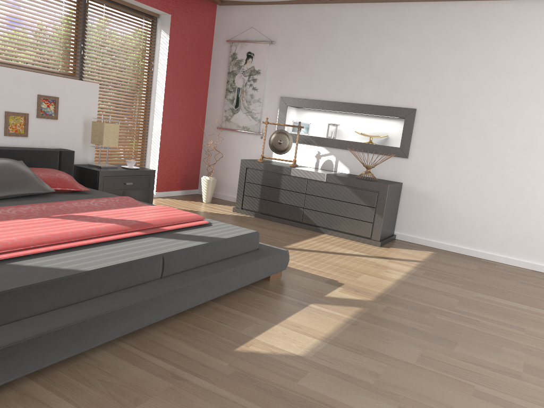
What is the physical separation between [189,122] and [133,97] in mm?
828

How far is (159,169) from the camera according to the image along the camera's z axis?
563cm

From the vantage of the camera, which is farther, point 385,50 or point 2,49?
point 385,50

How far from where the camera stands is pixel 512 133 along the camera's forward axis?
4404 mm

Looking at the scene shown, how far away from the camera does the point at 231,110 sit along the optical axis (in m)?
5.95

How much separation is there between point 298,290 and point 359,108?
276 cm

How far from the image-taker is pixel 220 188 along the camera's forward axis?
242 inches

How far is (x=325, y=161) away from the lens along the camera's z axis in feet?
17.6

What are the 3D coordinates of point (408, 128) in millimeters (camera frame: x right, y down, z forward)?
(1410, -775, 4857)

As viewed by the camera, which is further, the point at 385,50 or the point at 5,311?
the point at 385,50

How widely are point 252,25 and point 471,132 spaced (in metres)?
2.87

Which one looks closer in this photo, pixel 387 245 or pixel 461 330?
pixel 461 330

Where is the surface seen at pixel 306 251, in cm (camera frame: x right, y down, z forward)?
(29, 40, 402)

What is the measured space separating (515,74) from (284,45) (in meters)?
2.50

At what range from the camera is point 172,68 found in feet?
18.0

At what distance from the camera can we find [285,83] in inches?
219

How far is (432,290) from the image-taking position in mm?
3367

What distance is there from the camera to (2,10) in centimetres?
392

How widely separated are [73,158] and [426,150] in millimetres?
3411

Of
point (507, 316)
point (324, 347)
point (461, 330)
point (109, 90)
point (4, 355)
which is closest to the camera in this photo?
point (4, 355)

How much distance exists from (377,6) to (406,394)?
4193mm

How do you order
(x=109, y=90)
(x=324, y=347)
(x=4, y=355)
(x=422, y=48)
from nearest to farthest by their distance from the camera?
(x=4, y=355)
(x=324, y=347)
(x=422, y=48)
(x=109, y=90)

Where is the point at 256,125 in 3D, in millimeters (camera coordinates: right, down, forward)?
(-186, -960, 5773)
